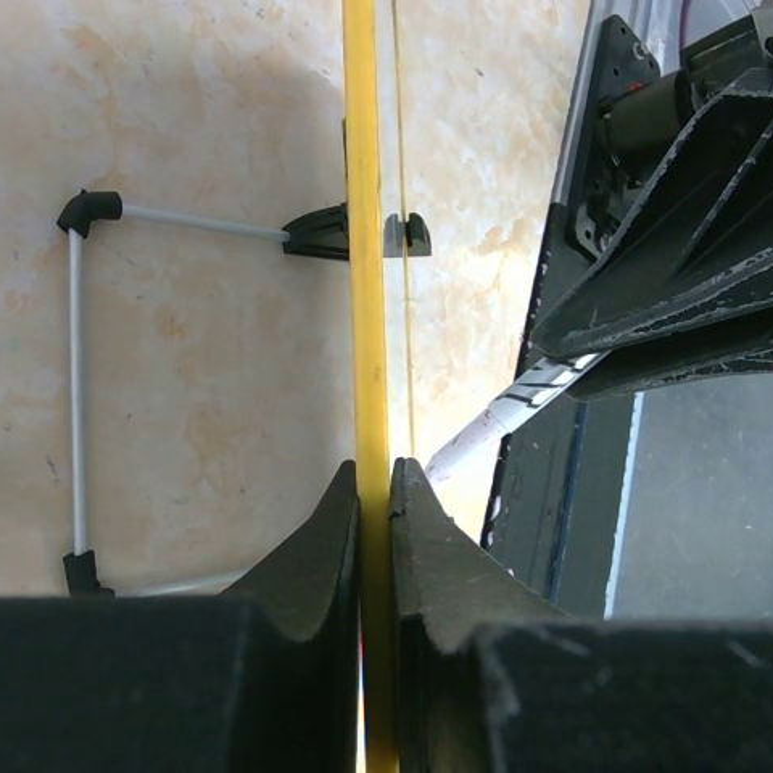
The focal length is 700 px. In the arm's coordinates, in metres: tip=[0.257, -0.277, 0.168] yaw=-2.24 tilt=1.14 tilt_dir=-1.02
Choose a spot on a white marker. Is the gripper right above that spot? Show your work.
White marker: at (551, 374)
Where the gripper would land: (140, 485)
Gap right in the picture ≈ 0.053 m
Gap up in the picture ≈ 0.028 m
Picture right, in the arm's axes = (cos(yaw), sin(yaw)) = (cos(-2.24), sin(-2.24)) = (-0.620, -0.784)
Picture up, in the arm's axes = (-sin(yaw), cos(yaw)) = (0.784, -0.620)
Move = gap right × picture right + gap up × picture up = 0.053 × (-0.620, -0.784) + 0.028 × (0.784, -0.620) = (-0.011, -0.059) m
Target = tip + move = (0.257, -0.277) + (-0.011, -0.059) = (0.246, -0.336) m
Distance to move = √((-0.011)² + (-0.059)²) = 0.060 m
Lined up (within 0.02 m)? 0.060 ≥ 0.02, so no
